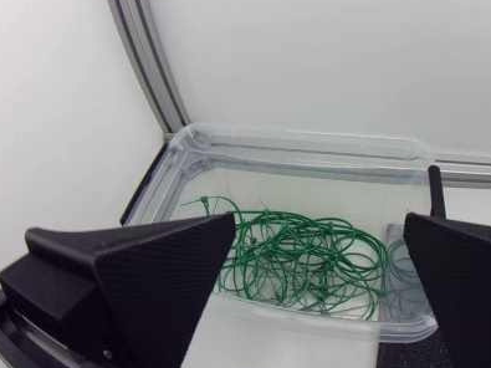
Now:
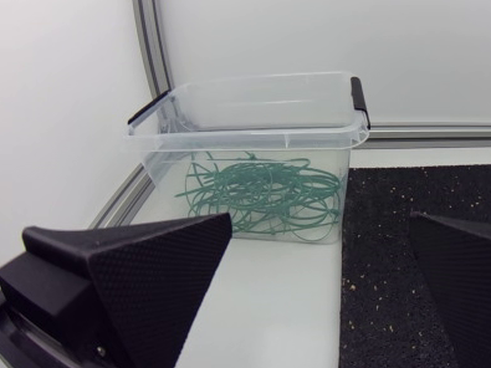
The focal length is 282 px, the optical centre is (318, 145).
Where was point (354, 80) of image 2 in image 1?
[433, 169]
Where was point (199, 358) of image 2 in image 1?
out of view
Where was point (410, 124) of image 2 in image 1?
[470, 161]
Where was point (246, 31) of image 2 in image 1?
[273, 33]
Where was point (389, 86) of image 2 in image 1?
[456, 117]
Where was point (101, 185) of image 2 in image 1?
hidden
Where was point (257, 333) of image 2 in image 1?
out of view
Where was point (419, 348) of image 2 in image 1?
out of view
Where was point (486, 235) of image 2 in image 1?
on the gripper
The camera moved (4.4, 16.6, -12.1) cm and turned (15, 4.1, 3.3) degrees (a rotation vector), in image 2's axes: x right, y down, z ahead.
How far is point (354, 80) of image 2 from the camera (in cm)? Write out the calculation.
In image 1: (433, 169)
Lens distortion: too large to triangulate
Depth ≈ 35.1 cm
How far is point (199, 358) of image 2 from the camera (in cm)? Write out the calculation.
In image 1: out of view, so can't triangulate
Depth ≈ 20.9 cm
